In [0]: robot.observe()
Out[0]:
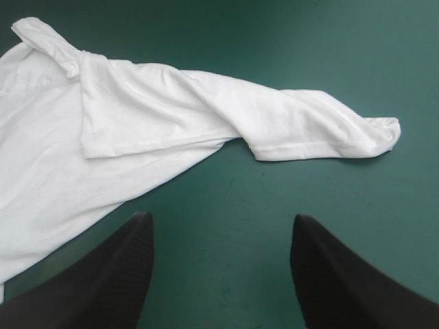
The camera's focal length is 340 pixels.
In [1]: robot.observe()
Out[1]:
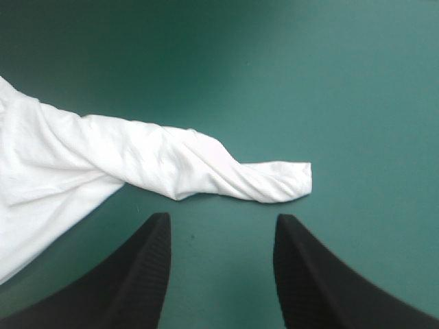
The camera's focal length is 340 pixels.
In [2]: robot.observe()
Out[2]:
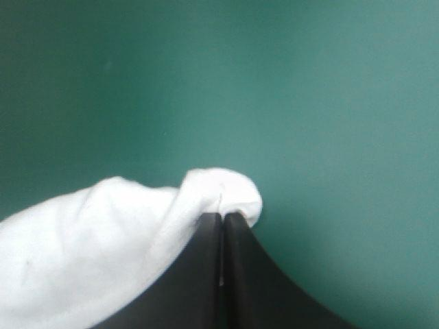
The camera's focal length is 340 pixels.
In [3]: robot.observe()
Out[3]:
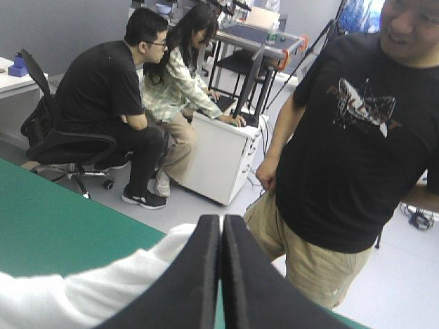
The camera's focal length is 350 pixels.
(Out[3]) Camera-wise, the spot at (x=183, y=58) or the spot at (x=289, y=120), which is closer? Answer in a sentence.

Of the spot at (x=183, y=58) and the spot at (x=289, y=120), nearest the camera position is the spot at (x=289, y=120).

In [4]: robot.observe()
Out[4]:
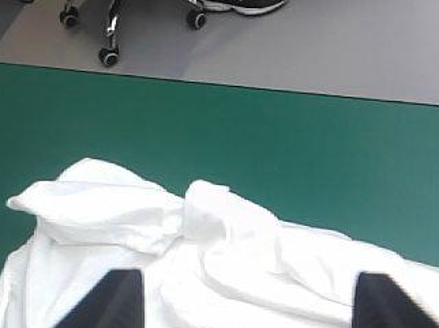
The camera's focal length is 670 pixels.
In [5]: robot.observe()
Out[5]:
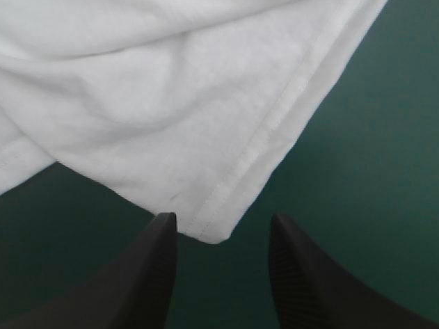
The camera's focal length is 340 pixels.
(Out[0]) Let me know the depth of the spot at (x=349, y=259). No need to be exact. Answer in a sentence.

The distance between the lens and the spot at (x=349, y=259) is 9 cm.

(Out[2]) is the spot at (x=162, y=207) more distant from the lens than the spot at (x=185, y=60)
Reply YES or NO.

NO.

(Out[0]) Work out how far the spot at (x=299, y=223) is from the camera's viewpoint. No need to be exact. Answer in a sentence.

The spot at (x=299, y=223) is at a depth of 11 cm.

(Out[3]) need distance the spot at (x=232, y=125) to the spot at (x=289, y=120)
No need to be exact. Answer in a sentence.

The estimated distance from the spot at (x=289, y=120) to the spot at (x=232, y=125) is 104 cm.

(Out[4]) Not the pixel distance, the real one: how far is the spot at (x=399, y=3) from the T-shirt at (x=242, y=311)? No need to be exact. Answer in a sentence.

The real-world distance between the spot at (x=399, y=3) and the T-shirt at (x=242, y=311) is approximately 154 cm.

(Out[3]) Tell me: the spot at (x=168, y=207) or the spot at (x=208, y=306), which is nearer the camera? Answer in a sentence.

In the comparison between the spot at (x=168, y=207) and the spot at (x=208, y=306), the closer to the camera is the spot at (x=208, y=306).

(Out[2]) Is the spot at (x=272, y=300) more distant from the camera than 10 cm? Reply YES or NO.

NO.

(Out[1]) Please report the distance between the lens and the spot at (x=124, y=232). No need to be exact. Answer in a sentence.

The spot at (x=124, y=232) has a depth from the camera of 39 cm.

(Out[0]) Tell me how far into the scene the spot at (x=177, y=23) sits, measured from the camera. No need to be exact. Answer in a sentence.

The spot at (x=177, y=23) has a depth from the camera of 49 cm.

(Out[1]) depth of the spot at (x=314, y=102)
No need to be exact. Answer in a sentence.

From where the picture was taken, the spot at (x=314, y=102) is about 44 cm away.

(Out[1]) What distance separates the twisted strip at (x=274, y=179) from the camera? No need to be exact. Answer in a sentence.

The camera's distance to the twisted strip at (x=274, y=179) comes out to 39 cm.

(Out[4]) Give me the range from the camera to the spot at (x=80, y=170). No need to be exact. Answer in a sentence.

The z-distance from the camera to the spot at (x=80, y=170) is 67 cm.

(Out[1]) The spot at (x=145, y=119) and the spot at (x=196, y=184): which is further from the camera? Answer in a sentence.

Of the spot at (x=145, y=119) and the spot at (x=196, y=184), the more remote from the camera is the spot at (x=145, y=119).

